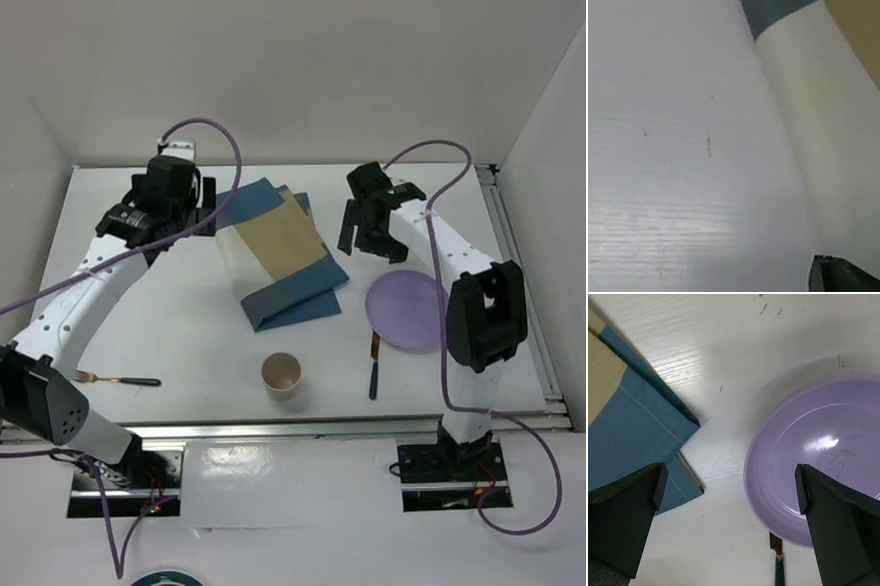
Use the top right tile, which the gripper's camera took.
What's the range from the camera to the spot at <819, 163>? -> Somewhere near 39.1 cm.
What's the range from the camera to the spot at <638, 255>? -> Somewhere near 38.4 cm.
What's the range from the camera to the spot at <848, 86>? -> Somewhere near 40.0 cm.
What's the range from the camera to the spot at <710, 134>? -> Somewhere near 39.7 cm.
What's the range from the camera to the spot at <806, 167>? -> Somewhere near 39.1 cm.
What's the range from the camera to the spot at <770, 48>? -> Somewhere near 40.5 cm.
